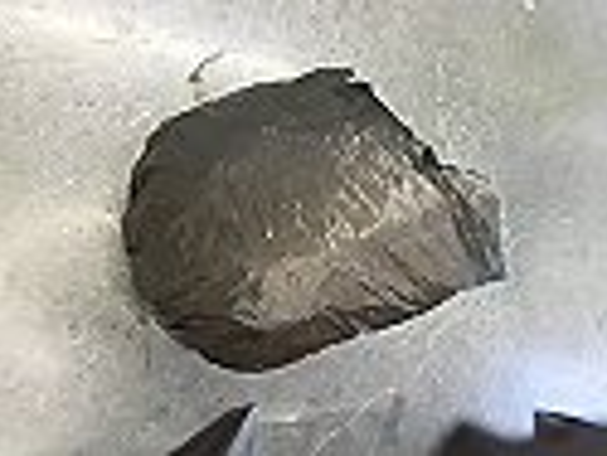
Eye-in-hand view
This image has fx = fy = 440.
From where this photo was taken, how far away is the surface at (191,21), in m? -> 0.575 meters.
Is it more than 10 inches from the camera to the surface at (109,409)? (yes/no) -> Yes.
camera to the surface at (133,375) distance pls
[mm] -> It's roughly 512 millimeters from the lens.
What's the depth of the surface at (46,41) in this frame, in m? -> The surface at (46,41) sits about 0.506 meters away.
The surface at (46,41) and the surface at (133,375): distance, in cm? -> Roughly 39.2 centimeters in a straight line.
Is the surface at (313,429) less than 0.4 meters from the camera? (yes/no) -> No.
